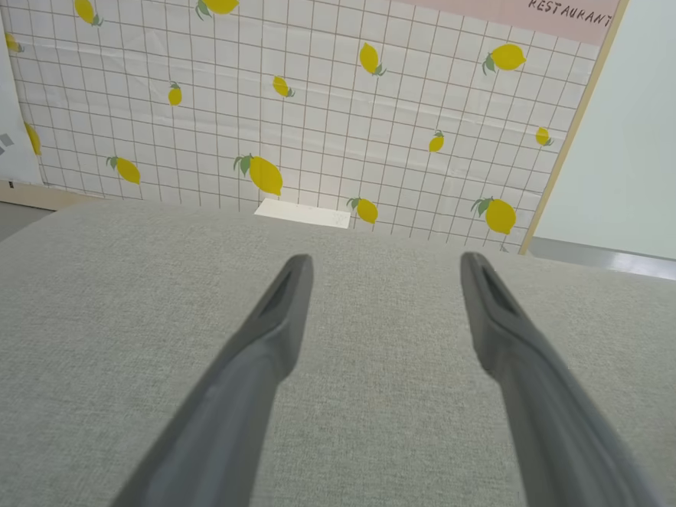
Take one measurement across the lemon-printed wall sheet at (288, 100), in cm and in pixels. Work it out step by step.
True size ≈ 124.0 cm
Edges: (13, 63), (566, 138)
Apparent size = sqrt((566 - 13)^2 + (138 - 63)^2) = 558 px
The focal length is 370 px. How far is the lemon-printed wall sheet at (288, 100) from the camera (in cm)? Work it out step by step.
Depth = focal length * true size / apparent size = 370 * 124.0 / 558 = 82.2 cm
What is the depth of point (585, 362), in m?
0.280
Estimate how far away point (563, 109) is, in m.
0.808
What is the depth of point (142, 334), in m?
0.242
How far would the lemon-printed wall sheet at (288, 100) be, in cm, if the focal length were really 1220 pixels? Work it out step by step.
Depth = focal length * true size / apparent size = 1220 * 124.0 / 558 = 271.1 cm
